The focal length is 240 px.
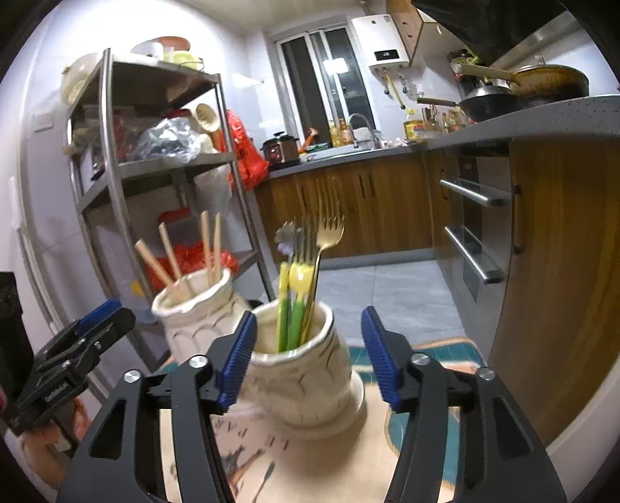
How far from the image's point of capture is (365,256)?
1635mm

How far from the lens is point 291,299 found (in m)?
0.203

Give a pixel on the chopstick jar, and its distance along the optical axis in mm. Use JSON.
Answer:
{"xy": [193, 321], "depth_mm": 166}

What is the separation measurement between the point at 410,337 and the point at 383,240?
773 mm

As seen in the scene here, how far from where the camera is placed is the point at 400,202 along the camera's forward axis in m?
1.427

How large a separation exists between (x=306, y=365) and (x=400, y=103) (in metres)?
2.101

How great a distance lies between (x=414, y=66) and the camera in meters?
1.384

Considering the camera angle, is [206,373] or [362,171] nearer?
[206,373]

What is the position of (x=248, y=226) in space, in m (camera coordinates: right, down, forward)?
(-0.255, -0.121, 0.965)

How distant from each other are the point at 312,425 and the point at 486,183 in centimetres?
66.3

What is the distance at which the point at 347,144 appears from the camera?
1.890 metres

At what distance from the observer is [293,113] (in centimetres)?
199.9

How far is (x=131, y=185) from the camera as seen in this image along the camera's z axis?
0.704 m

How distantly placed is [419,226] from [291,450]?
152.4 cm

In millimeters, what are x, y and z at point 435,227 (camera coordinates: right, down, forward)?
(779, -177, 1336)

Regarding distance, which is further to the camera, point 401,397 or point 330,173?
point 330,173

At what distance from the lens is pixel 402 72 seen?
144.1 centimetres
